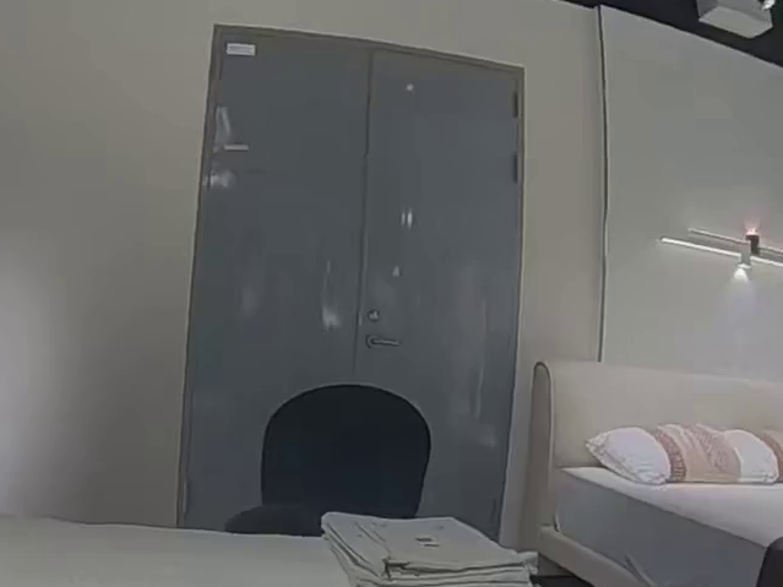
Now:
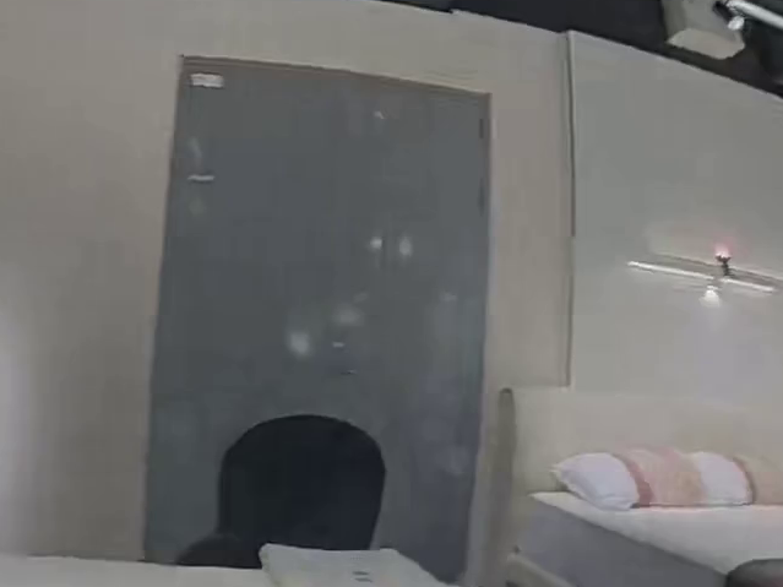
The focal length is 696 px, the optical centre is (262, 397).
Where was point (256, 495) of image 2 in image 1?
[298, 466]
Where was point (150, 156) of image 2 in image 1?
[184, 126]
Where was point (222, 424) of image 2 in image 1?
[262, 395]
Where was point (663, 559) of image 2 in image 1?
[701, 532]
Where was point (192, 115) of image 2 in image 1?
[225, 85]
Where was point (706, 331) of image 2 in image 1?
[735, 309]
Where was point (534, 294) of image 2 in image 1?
[567, 269]
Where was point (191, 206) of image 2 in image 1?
[226, 177]
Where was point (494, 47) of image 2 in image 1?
[526, 21]
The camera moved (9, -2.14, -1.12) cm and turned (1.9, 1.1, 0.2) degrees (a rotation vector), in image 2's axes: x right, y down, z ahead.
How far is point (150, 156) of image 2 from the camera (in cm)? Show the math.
Same point in image 1: (184, 126)
Lens distortion: too large to triangulate
Depth by eye ≈ 286.3 cm
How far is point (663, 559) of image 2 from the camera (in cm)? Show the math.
Same point in image 1: (701, 532)
Lens distortion: too large to triangulate
Depth by eye ≈ 176.0 cm
